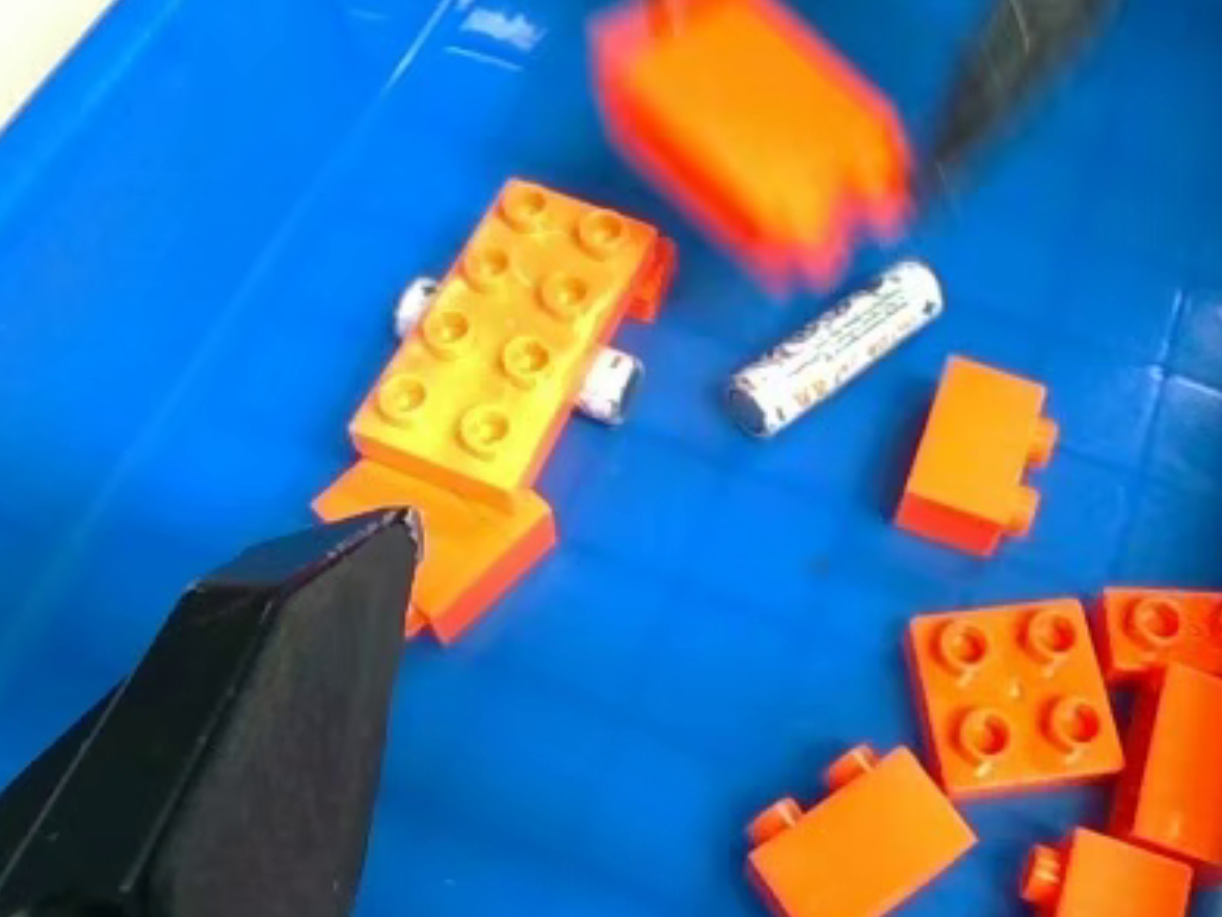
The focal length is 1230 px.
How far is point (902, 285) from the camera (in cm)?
22.2
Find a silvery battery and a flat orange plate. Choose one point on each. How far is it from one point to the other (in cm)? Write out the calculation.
Silvery battery: pixel (830, 344), depth ≈ 21.6 cm
Flat orange plate: pixel (509, 338), depth ≈ 20.4 cm
Difference in the image plane ≈ 5.4 cm
Depth difference = 21.6 - 20.4 = 1.2 cm
Distance = √(difference in the image plane² + depth difference²) = √(5.4² + 1.2²) = 5.5 cm
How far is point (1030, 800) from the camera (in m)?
0.193
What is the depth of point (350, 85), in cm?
24.1
